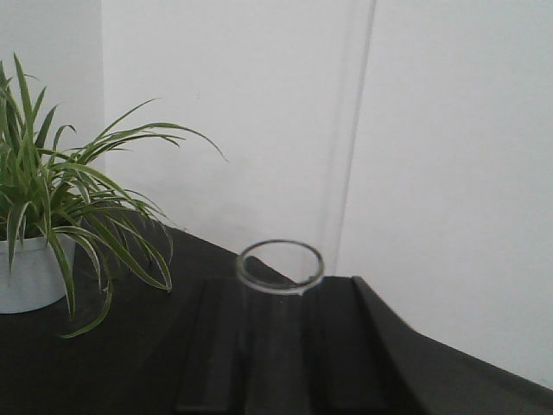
Estimate depth: point <233, 349>. A rough figure will do.
Answer: 85 mm.
what is distance of point <142, 74> to the camera
A rough figure will do.
Answer: 1032 mm.
which one is more distant point <98, 100> or point <351, 162>
Answer: Point <98, 100>.
So how far away from us is point <465, 118> in this picture? A rough figure will do.
Answer: 618 mm.
How far is point <233, 349> located from point <98, 100>? A rough figure will do.
Answer: 1179 mm.
